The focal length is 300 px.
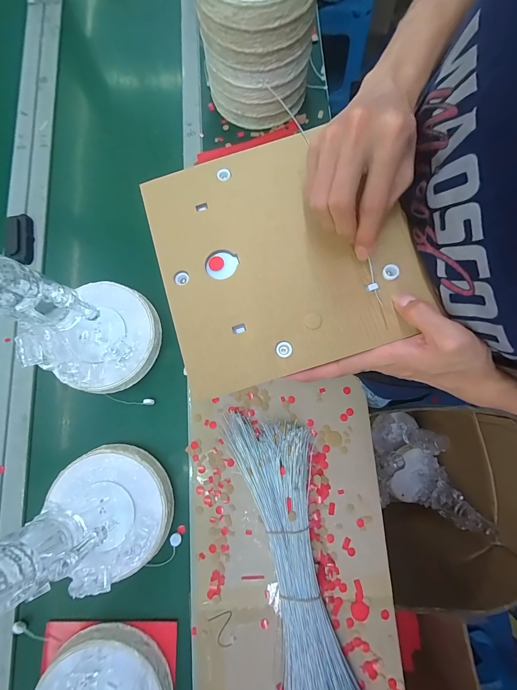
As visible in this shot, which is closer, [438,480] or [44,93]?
[44,93]

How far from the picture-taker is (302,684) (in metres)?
0.445

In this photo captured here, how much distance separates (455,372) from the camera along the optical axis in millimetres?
225

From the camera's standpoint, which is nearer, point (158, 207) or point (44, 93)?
point (158, 207)

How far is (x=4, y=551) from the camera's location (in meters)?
0.330

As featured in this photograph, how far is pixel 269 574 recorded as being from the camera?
0.514 m

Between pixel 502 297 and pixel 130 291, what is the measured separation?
1.870 feet

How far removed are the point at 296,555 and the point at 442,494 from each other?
818mm

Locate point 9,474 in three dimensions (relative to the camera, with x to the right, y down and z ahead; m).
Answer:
(-0.454, 0.237, 0.546)

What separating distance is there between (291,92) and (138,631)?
1.048m

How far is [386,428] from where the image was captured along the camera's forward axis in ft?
3.782

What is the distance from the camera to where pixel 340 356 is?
0.787 ft

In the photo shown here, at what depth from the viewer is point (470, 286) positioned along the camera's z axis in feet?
0.679

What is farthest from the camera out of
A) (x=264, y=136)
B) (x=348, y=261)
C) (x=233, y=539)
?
(x=264, y=136)

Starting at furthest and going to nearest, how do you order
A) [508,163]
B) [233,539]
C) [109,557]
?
[233,539] → [109,557] → [508,163]

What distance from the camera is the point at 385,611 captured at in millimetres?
500

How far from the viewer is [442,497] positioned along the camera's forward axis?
3.440 feet

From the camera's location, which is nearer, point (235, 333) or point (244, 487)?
point (235, 333)

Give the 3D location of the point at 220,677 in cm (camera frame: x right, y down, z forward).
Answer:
(-6.1, 53.2, 47.9)

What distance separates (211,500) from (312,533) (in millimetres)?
186

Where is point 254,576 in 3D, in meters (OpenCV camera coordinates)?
(-0.007, 0.396, 0.512)

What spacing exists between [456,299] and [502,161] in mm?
87

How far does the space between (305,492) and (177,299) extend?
41.0 centimetres
